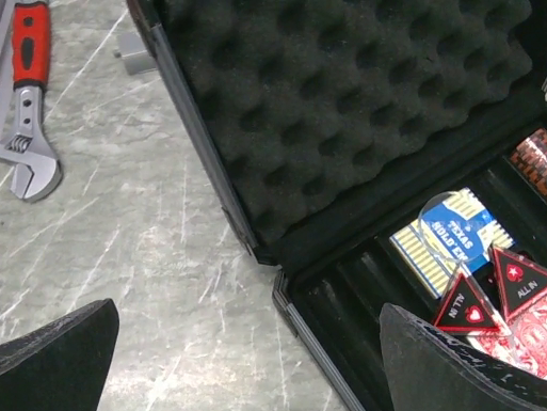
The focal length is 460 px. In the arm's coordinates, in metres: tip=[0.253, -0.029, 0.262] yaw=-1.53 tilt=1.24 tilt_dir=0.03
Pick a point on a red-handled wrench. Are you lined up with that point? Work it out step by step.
Red-handled wrench: pixel (28, 96)
Where the gripper would land if lowered straight down: (245, 382)
Offset right in the picture ≈ -0.224 m
Offset up in the picture ≈ 0.270 m
Picture right, in the arm's axes = (cos(yaw), sin(yaw)) = (cos(-1.53), sin(-1.53)) = (0.041, -0.999)
Picture up, in the arm's axes = (-sin(yaw), cos(yaw)) = (0.999, 0.041)
Move = offset right · picture right + offset up · picture up = -0.224 · (0.041, -0.999) + 0.270 · (0.999, 0.041) = (0.261, 0.235) m
New position = tip + move = (0.253, -0.029) + (0.261, 0.235) = (0.514, 0.206) m
Length of the move = √(0.261² + 0.235²) = 0.351 m
Lined up (within 0.02 m)? 0.351 ≥ 0.02, so no
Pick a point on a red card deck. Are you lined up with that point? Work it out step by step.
Red card deck: pixel (545, 331)
Where the gripper would land if lowered straight down: (245, 382)
Offset right in the picture ≈ 0.244 m
Offset up in the picture ≈ 0.040 m
Picture right, in the arm's axes = (cos(yaw), sin(yaw)) = (cos(-1.53), sin(-1.53)) = (0.041, -0.999)
Picture up, in the arm's axes = (-sin(yaw), cos(yaw)) = (0.999, 0.041)
Move = offset right · picture right + offset up · picture up = 0.244 · (0.041, -0.999) + 0.040 · (0.999, 0.041) = (0.050, -0.242) m
New position = tip + move = (0.253, -0.029) + (0.050, -0.242) = (0.303, -0.271) m
Length of the move = √(0.050² + (-0.242)²) = 0.247 m
Lined up (within 0.02 m)? 0.247 ≥ 0.02, so no
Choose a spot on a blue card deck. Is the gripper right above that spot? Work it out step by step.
Blue card deck: pixel (444, 241)
Where the gripper would land if lowered straight down: (245, 382)
Offset right in the picture ≈ 0.167 m
Offset up in the picture ≈ 0.115 m
Picture right, in the arm's axes = (cos(yaw), sin(yaw)) = (cos(-1.53), sin(-1.53)) = (0.041, -0.999)
Picture up, in the arm's axes = (-sin(yaw), cos(yaw)) = (0.999, 0.041)
Move = offset right · picture right + offset up · picture up = 0.167 · (0.041, -0.999) + 0.115 · (0.999, 0.041) = (0.122, -0.162) m
New position = tip + move = (0.253, -0.029) + (0.122, -0.162) = (0.375, -0.191) m
Length of the move = √(0.122² + (-0.162)²) = 0.203 m
Lined up (within 0.02 m)? 0.203 ≥ 0.02, so no
